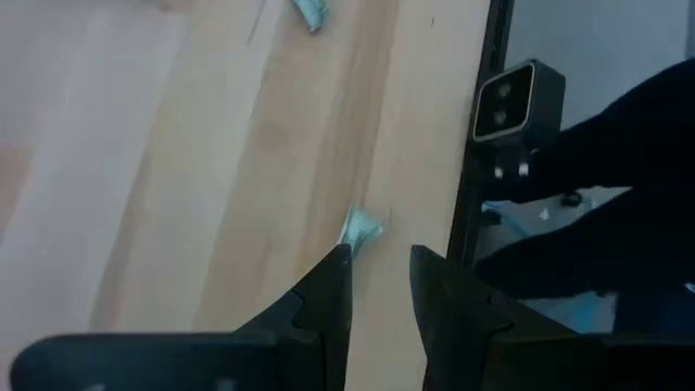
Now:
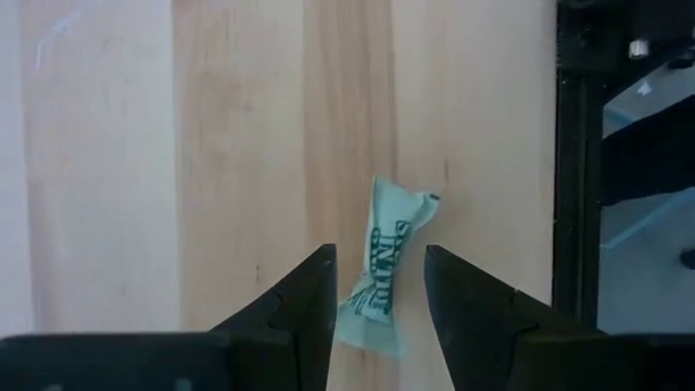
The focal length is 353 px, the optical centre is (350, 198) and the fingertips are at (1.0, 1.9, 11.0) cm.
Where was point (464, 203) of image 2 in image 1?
[398, 232]
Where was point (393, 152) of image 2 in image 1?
[364, 193]
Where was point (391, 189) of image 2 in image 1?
[359, 212]
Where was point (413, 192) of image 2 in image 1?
[371, 216]
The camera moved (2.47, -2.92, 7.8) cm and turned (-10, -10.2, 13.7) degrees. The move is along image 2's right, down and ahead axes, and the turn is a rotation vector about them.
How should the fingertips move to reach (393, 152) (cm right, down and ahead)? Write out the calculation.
In image 1: (364, 193)
Lens distortion: small
Corrected for the turn = (364, 193) rotated by (10, 10.2, -13.7) degrees = (419, 119)
Parallax in y = 119 − 152 = -33 px
Pixels from centre = 119 − 198 = -79 px
Depth = (focal length × move down − pixels from centre × move ahead) ÷ parallax = (353 × (-2.92) − (-79) × 7.8) ÷ (-33) = (-1030.76 − (-616.2)) ÷ (-33) = -414.56 ÷ (-33) = 12.6 cm
Right of the camera = (x − centre x) × depth ÷ focal length = (393 − 350) × 12.6 ÷ 353 = 1.5 cm
Down from the camera = (y − centre y) × depth ÷ focal length = (152 − 198) × 12.6 ÷ 353 = -1.6 cm
From the fingertips = (right, down, depth) − fingertips = (1.5, -1.6, 12.6) − (1.0, 1.9, 11.0) = (0.5, -3.5, 1.6) cm
Would closing now pinch that exact spot? no
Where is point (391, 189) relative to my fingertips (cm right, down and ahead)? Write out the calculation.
In image 1: (359, 212)
Lens distortion: small
Corrected for the turn = (359, 212) rotated by (10, 10.2, -13.7) degrees = (418, 140)
Parallax in y = 140 − 189 = -49 px
Pixels from centre = 140 − 198 = -58 px
Depth = (focal length × move down − pixels from centre × move ahead) ÷ parallax = (353 × (-2.92) − (-58) × 7.8) ÷ (-49) = (-1030.76 − (-452.4)) ÷ (-49) = -578.36 ÷ (-49) = 11.8 cm
Right of the camera = (x − centre x) × depth ÷ focal length = (391 − 350) × 11.8 ÷ 353 = 1.4 cm
Down from the camera = (y − centre y) × depth ÷ focal length = (189 − 198) × 11.8 ÷ 353 = -0.3 cm
From the fingertips = (right, down, depth) − fingertips = (1.4, -0.3, 11.8) − (1.0, 1.9, 11.0) = (0.4, -2.2, 0.8) cm
Would closing now pinch that exact spot? no
